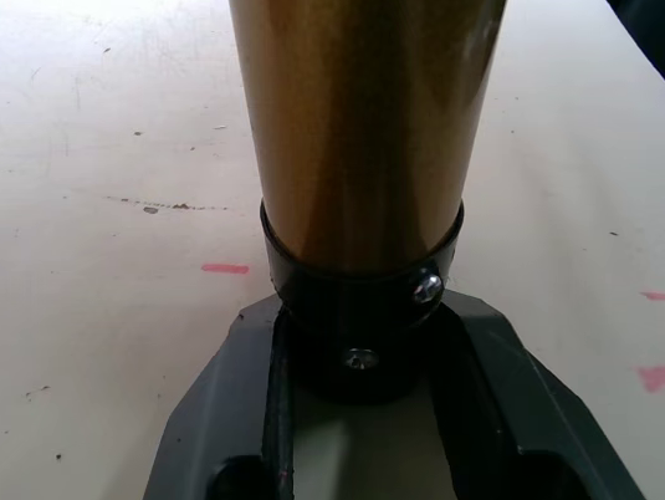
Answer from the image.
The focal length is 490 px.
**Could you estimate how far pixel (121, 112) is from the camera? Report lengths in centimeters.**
16.5 cm, roughly.

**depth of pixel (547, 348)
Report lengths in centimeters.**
It's about 10.5 cm away.

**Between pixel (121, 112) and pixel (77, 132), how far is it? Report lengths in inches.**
roughly 0.6 in

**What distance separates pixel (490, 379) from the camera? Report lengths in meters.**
Looks like 0.066 m.

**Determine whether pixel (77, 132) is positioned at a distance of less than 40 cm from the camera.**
Yep

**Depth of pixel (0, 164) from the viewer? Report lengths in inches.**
About 5.7 in.

